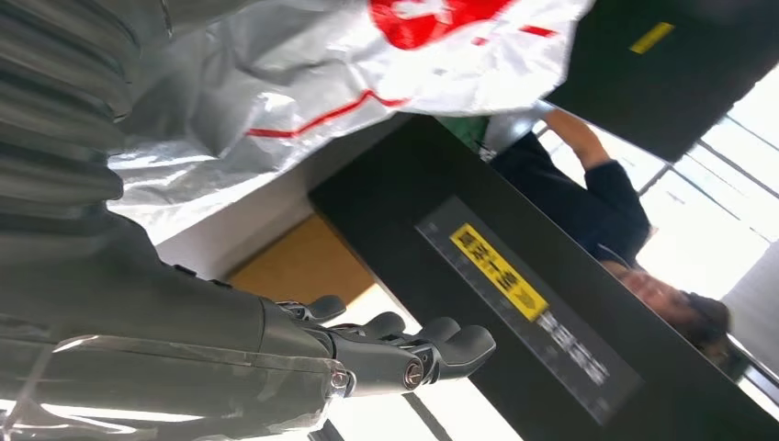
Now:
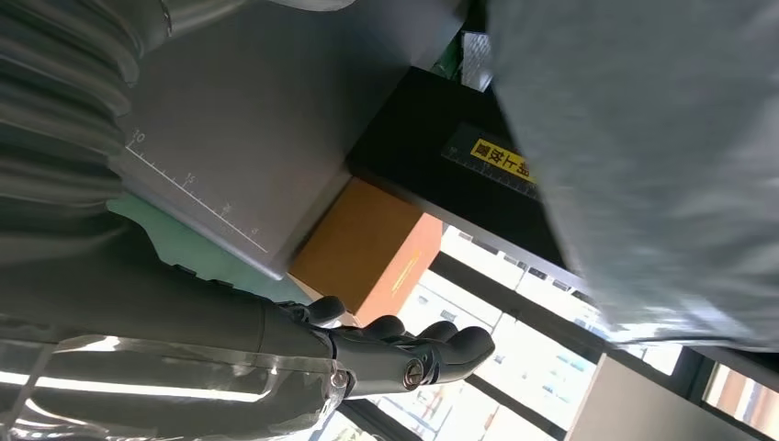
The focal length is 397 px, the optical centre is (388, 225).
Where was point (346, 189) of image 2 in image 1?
[303, 226]
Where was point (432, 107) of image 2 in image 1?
[426, 166]
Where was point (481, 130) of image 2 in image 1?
[473, 214]
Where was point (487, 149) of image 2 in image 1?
[471, 239]
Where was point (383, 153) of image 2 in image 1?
[351, 204]
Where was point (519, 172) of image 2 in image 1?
[499, 282]
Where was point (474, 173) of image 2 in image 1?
[447, 264]
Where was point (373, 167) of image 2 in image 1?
[334, 216]
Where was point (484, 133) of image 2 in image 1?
[475, 220]
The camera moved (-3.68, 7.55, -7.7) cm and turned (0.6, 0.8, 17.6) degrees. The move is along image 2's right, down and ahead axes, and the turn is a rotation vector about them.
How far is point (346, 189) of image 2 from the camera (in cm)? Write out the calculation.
Match in image 1: (303, 226)
Lens distortion: small
Without the rotation = (303, 226) rotated by (-0.6, -0.8, -17.6) degrees = (302, 257)
Shift in y = 257 − 189 = 68 px
Pixels from centre = 257 − 225 = 32 px
Depth = (focal length × move down − pixels from centre × move ahead) / shift = (397 × 7.55 − 32 × (-7.7)) / 68 = (2997.35 − (-246.4)) / 68 = 3243.75 / 68 = 47.7 cm
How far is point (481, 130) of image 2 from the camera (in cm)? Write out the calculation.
Match in image 1: (473, 214)
Lens distortion: small
Without the rotation = (473, 214) rotated by (-0.6, -0.8, -17.6) degrees = (461, 194)
Shift in y = 194 − 130 = 64 px
Pixels from centre = 194 − 225 = -31 px
Depth = (focal length × move down − pixels from centre × move ahead) / shift = (397 × 7.55 − (-31) × (-7.7)) / 64 = (2997.35 − 238.7) / 64 = 2758.65 / 64 = 43.1 cm
